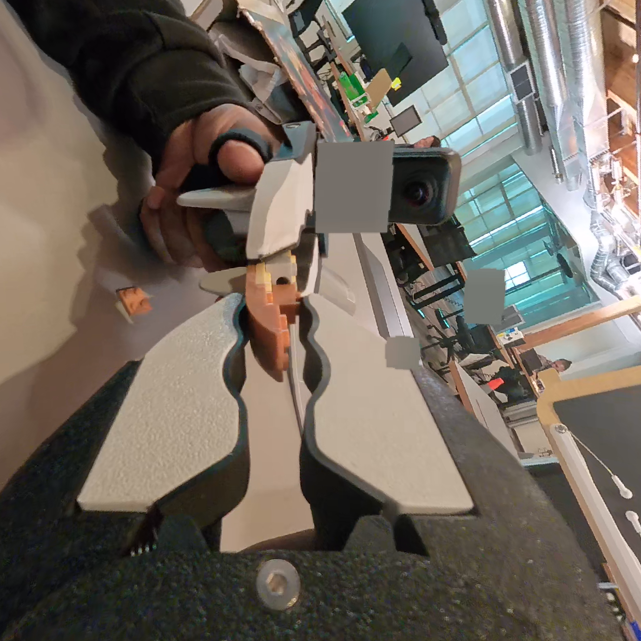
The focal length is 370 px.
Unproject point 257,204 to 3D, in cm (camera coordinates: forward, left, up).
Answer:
(14.2, 2.6, 4.4)

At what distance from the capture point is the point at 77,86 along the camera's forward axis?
0.254 meters

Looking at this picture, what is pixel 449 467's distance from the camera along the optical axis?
7.3cm

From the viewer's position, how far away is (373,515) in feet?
0.216

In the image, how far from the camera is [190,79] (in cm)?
24.6

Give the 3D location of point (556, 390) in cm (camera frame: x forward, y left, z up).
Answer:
(58.9, -33.4, -10.2)

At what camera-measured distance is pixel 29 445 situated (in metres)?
0.139

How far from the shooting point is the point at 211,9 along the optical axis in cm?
42.5

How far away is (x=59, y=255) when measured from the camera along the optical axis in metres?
0.187

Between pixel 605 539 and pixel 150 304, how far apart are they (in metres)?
0.553

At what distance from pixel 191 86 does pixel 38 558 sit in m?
0.275

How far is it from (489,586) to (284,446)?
24.0cm

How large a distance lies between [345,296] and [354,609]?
0.401 m

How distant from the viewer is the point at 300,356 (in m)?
0.348

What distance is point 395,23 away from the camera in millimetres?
4789

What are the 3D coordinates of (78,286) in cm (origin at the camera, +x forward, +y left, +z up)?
(18.9, 13.3, 1.9)
